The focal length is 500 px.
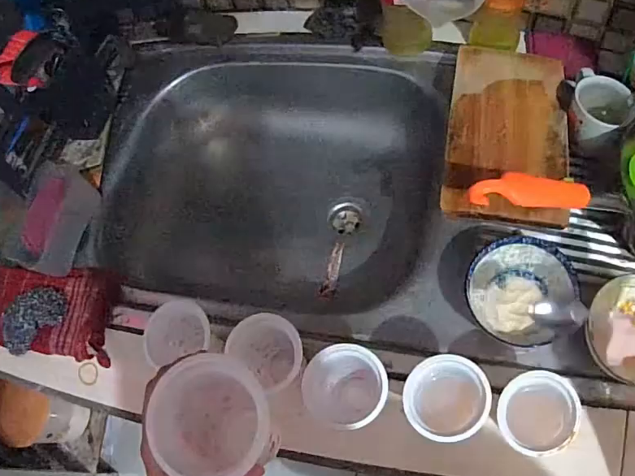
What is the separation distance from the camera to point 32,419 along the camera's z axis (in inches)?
47.41

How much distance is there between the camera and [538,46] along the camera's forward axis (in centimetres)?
61.2

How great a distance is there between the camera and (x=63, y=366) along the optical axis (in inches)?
22.14

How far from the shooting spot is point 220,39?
74.1 centimetres

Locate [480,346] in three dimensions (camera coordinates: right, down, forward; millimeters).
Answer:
(169, 112, 495)

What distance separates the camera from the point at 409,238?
2.266 feet

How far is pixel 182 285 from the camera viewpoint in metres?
0.73

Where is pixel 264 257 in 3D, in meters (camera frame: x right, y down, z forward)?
(-0.076, 0.026, 0.719)

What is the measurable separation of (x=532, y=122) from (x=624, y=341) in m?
0.26

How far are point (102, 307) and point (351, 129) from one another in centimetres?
42.9

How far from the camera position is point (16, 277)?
0.62m

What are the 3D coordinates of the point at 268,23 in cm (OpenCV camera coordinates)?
(-9.0, -32.9, 72.0)

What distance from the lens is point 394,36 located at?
641 millimetres

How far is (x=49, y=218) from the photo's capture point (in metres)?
0.59
